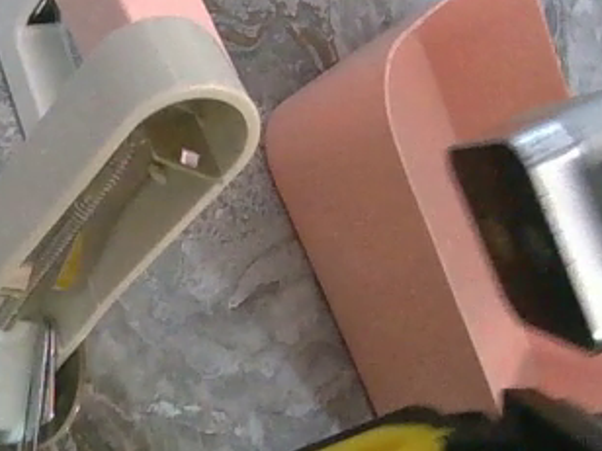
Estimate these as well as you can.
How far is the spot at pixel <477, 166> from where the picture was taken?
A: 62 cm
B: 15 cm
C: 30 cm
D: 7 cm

B

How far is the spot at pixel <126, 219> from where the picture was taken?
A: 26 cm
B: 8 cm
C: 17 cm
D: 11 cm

D

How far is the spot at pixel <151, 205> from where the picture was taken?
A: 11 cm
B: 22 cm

A

